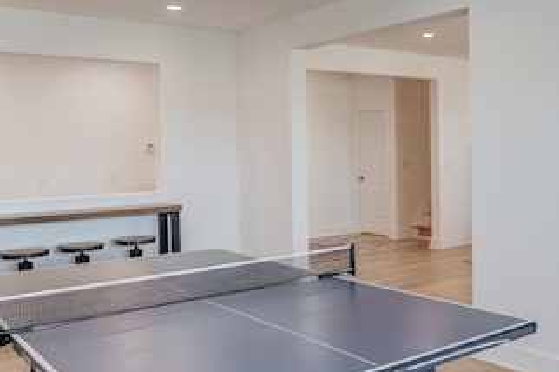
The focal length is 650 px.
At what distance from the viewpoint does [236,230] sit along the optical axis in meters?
6.74

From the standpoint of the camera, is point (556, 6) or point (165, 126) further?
point (165, 126)

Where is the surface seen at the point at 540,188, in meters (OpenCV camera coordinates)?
(1.54, 0.02, 3.65)

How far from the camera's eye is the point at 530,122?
12.1 ft

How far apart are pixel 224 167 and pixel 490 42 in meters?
3.41

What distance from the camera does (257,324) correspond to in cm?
233

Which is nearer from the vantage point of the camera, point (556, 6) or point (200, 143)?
point (556, 6)

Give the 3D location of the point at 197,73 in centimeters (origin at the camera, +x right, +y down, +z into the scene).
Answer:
(-78, -110, 649)

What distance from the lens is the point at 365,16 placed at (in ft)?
16.2

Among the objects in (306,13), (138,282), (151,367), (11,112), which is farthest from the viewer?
(11,112)

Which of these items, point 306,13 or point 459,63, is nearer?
point 306,13

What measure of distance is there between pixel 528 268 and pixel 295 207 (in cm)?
262

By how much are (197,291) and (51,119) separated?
16.9 ft

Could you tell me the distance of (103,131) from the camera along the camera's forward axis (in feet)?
25.5

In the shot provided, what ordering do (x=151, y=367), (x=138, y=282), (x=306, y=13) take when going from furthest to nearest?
(x=306, y=13), (x=138, y=282), (x=151, y=367)

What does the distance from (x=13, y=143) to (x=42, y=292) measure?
15.8 ft

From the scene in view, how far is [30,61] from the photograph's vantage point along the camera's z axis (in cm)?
731

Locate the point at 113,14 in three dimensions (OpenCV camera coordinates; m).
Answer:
(-1.41, -1.48, 5.84)

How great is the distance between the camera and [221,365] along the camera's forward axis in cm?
189

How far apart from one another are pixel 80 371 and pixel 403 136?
26.4 ft

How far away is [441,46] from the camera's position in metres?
7.22

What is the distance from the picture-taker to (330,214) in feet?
32.6

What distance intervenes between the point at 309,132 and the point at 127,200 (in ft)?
13.4
